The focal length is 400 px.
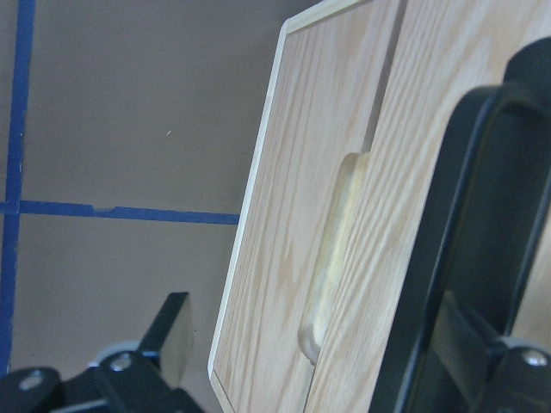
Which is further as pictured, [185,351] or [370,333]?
[370,333]

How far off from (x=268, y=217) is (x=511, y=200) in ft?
0.67

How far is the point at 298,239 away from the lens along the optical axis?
0.880 feet

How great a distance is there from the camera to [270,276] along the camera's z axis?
0.971ft

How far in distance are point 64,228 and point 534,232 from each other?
1.021 ft

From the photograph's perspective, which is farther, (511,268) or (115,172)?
(115,172)

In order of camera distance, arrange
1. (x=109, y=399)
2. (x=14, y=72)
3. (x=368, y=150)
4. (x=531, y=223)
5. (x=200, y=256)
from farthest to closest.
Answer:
(x=200, y=256) → (x=14, y=72) → (x=368, y=150) → (x=531, y=223) → (x=109, y=399)

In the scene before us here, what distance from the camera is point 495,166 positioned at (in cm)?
12.8

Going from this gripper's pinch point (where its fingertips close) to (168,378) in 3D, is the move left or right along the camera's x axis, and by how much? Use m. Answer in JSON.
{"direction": "left", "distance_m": 0.044}

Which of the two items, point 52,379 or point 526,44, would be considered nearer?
point 52,379

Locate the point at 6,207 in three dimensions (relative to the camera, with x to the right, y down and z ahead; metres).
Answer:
(-0.203, 0.002, 0.295)

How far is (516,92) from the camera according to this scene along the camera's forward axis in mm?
124

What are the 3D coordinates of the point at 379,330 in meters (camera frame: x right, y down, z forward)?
(0.046, 0.059, 0.190)

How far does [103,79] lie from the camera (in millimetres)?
303

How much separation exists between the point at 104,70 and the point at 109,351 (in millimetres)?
232

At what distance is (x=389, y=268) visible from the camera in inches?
7.47

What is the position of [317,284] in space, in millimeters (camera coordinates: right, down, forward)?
(21, 47, 240)

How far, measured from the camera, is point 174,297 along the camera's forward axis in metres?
0.14

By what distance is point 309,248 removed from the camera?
254 mm

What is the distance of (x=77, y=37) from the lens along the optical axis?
291mm

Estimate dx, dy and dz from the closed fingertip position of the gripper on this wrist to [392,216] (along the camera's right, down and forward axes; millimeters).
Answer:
(41, -33, 33)

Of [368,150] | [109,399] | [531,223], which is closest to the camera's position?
[109,399]

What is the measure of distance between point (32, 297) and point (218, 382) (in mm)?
170

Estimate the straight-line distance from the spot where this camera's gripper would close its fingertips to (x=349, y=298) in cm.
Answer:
5.8

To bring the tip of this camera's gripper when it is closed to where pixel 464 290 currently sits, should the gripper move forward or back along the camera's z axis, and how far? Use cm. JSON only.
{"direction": "back", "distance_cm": 2.9}

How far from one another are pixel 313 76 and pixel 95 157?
0.18m

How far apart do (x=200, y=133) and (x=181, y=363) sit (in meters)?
0.24
